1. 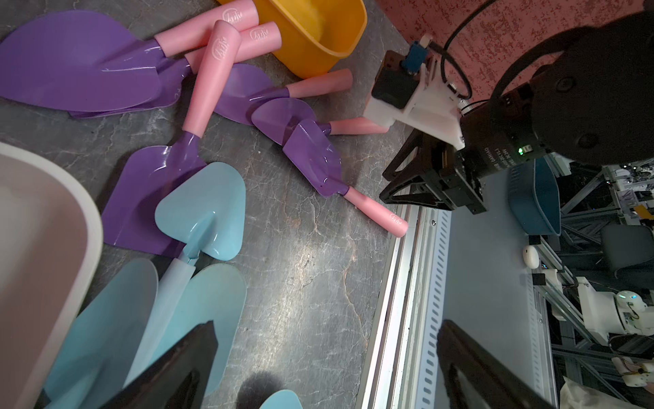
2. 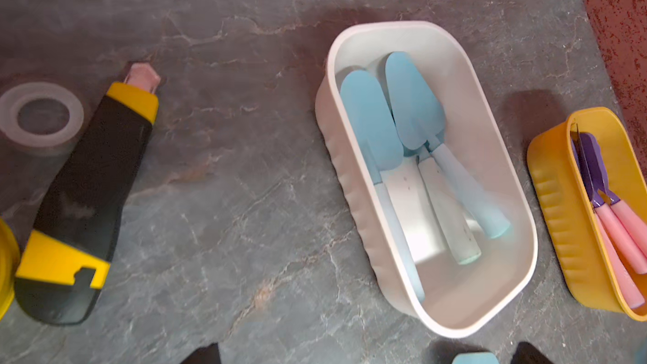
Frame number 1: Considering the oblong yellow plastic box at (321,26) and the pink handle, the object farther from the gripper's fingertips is the oblong yellow plastic box.
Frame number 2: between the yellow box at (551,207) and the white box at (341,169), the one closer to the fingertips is the white box.
